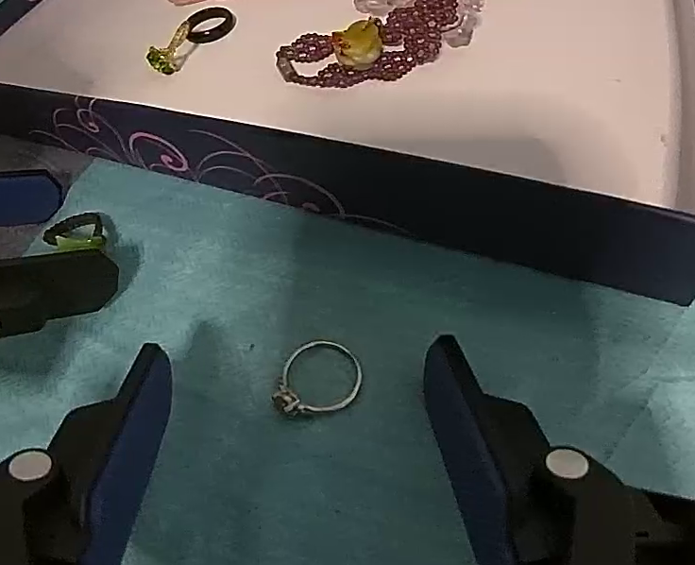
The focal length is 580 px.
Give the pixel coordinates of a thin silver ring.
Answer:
(290, 400)

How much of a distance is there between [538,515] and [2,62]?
276 millimetres

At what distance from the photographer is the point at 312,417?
0.13 m

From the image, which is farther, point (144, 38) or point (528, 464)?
point (144, 38)

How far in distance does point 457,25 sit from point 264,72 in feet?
0.23

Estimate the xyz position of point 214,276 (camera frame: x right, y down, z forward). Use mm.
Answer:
(-35, -1, 153)

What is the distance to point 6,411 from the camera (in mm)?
137

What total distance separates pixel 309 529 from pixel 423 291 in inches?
2.46

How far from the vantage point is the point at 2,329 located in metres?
0.12

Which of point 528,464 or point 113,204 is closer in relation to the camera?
point 528,464

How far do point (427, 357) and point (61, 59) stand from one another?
216mm

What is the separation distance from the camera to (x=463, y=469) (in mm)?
95

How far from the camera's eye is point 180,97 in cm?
19.7

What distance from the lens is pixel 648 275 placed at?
12.3 cm

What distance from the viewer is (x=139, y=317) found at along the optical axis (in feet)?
0.49

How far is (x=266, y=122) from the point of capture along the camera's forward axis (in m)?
0.18

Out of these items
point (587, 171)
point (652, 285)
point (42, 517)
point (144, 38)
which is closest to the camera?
point (42, 517)

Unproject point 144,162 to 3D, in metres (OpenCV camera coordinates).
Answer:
(-0.064, -0.037, 0.174)
